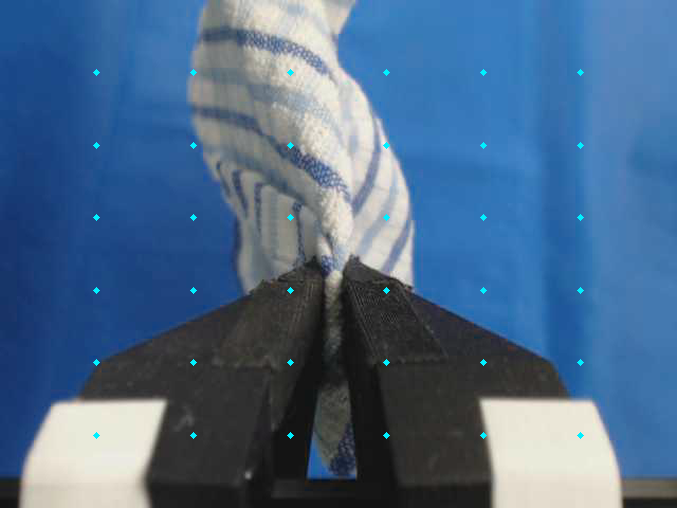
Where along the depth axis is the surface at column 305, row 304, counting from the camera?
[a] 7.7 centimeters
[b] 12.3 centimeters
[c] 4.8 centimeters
b
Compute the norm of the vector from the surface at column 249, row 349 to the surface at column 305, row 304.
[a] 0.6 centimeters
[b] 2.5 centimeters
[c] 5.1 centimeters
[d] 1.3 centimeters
b
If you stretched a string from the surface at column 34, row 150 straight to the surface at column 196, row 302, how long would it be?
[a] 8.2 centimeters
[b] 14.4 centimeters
b
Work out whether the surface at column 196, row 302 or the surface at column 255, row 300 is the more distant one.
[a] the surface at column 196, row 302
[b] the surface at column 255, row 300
a
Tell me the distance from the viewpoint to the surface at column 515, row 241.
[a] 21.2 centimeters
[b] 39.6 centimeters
b
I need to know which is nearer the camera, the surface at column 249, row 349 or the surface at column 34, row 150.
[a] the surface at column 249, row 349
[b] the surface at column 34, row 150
a
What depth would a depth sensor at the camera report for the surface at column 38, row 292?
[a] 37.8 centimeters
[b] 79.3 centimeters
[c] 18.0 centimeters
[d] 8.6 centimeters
a
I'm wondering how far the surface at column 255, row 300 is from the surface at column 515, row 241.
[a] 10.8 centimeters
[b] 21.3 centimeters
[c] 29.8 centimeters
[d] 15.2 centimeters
c
